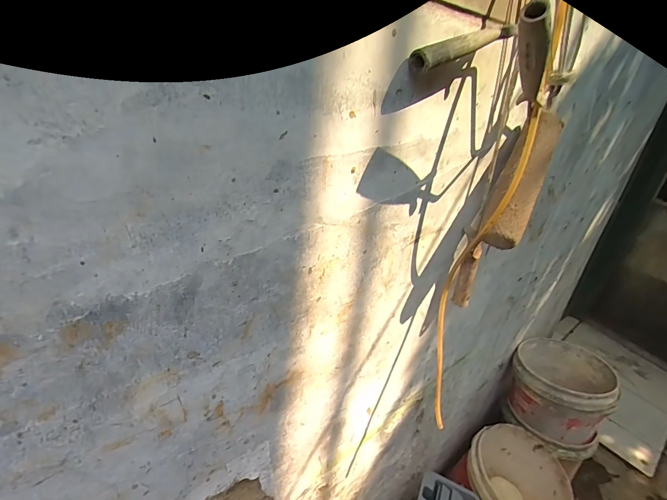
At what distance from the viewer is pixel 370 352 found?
0.63m

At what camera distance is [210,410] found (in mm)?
425

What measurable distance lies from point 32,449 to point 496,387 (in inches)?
63.04

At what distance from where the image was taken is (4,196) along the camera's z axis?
220 millimetres

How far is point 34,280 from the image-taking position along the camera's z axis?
0.25 metres

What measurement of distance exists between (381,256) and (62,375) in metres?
0.38

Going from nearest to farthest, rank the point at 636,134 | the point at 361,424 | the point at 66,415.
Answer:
the point at 66,415 < the point at 361,424 < the point at 636,134

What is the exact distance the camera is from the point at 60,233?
0.811 feet

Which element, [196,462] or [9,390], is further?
[196,462]

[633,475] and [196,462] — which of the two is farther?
[633,475]

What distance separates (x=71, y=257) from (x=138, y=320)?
0.08 m

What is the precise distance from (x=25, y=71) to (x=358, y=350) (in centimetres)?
52.4

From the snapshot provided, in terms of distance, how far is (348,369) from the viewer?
23.83 inches

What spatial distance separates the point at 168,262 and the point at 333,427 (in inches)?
19.68

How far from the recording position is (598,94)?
0.86 metres

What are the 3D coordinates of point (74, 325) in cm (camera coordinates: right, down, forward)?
(-20.0, 5.9, 27.9)

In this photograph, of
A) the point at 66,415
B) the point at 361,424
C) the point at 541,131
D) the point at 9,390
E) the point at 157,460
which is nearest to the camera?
the point at 9,390

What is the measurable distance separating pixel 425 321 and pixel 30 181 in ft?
2.16

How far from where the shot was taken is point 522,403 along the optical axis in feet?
4.57

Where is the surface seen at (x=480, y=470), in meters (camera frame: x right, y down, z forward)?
(0.472, 0.708, 1.157)

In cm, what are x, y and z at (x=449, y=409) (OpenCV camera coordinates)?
(37.0, 50.7, 114.8)

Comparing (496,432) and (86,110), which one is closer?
(86,110)

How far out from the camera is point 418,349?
77.9 cm
